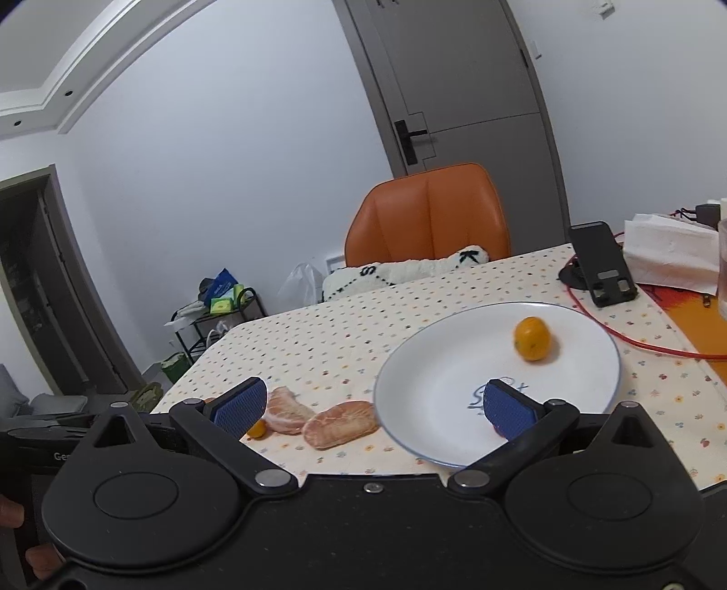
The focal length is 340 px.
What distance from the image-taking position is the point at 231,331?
650 millimetres

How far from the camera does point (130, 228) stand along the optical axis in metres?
1.956

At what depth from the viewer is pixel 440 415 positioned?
27.1cm

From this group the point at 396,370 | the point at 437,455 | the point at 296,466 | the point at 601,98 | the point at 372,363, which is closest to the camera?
the point at 437,455

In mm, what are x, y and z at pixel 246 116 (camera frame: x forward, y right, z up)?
(1593, -705, 1022)

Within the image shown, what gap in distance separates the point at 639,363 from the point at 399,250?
74.3 centimetres

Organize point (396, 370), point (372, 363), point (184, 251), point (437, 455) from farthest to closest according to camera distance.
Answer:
point (184, 251) → point (372, 363) → point (396, 370) → point (437, 455)

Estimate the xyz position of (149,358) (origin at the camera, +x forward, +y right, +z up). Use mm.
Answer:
(2421, -1921, -501)

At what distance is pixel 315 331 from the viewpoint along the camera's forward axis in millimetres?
527

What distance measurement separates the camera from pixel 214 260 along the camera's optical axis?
1.979 metres

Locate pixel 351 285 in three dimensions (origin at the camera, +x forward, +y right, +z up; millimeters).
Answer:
(883, -59, 38)

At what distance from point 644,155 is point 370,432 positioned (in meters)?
1.133

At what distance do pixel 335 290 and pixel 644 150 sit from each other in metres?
1.067

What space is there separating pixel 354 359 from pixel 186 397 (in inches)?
10.81

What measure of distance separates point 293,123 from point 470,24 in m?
1.083

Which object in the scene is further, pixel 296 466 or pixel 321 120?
pixel 321 120

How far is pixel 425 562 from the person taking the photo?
0.123 ft

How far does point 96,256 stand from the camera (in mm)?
2036

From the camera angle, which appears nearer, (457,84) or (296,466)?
(296,466)

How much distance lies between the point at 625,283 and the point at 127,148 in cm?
264.4

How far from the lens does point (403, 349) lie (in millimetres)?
325

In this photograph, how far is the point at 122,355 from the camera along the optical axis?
216.5 centimetres

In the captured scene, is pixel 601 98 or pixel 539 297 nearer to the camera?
pixel 539 297
